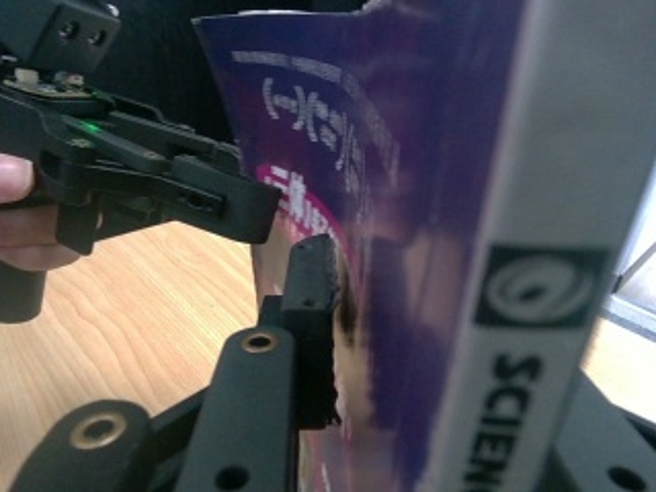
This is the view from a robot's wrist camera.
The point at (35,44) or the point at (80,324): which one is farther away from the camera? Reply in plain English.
the point at (80,324)

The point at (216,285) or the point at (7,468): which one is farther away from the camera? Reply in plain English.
the point at (216,285)

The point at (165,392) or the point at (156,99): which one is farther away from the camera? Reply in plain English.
the point at (156,99)

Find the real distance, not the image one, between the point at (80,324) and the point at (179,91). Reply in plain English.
About 97.8 cm, straight-line.

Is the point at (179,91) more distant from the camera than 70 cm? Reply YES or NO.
YES.

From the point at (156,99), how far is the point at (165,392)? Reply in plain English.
Straight line: 104.3 cm.

